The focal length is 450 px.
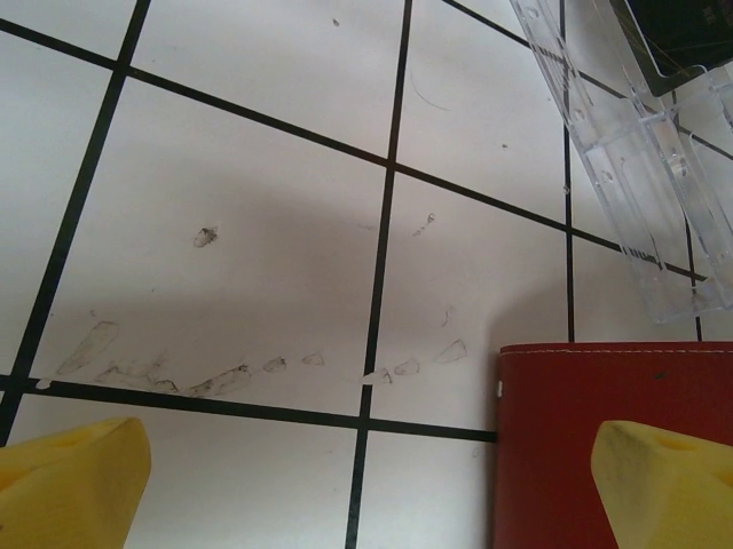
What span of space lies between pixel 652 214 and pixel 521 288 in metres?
0.115

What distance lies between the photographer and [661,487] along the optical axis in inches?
2.90

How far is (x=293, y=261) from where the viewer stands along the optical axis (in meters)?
0.155

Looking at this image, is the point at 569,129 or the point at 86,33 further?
the point at 569,129

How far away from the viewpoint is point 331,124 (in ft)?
0.573

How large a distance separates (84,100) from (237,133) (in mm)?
46

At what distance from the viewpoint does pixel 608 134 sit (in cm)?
25.0

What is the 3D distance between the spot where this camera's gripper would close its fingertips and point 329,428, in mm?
58

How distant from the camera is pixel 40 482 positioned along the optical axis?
6.6cm

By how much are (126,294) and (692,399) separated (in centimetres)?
16.5

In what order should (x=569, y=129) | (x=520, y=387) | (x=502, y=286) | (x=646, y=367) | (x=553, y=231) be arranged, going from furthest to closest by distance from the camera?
(x=569, y=129) > (x=553, y=231) > (x=502, y=286) > (x=520, y=387) > (x=646, y=367)

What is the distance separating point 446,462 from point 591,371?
6.0 centimetres

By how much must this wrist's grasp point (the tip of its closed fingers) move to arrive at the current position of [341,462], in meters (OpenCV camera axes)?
(-0.009, 0.026, 0.054)

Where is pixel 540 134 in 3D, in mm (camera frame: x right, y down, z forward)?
(89, -72, 227)

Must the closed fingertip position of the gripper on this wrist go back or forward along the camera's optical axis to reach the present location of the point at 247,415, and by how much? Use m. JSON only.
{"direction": "forward", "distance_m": 0.045}

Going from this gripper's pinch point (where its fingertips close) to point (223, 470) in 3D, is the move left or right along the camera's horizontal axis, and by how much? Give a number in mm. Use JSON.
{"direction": "left", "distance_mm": 43}

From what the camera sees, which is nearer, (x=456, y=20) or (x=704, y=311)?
(x=456, y=20)

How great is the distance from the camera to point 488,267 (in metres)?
0.193

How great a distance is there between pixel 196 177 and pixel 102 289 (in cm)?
4.5

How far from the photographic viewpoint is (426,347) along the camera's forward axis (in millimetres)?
171

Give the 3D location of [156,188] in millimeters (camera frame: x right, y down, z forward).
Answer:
(-65, -28, 141)

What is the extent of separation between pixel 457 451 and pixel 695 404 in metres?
0.077

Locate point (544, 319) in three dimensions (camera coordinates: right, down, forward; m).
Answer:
(0.080, 0.019, 0.201)

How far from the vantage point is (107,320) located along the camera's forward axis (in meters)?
0.127

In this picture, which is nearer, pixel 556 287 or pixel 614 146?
pixel 556 287

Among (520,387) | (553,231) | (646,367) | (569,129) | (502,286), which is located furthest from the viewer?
(569,129)

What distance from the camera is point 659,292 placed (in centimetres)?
24.1
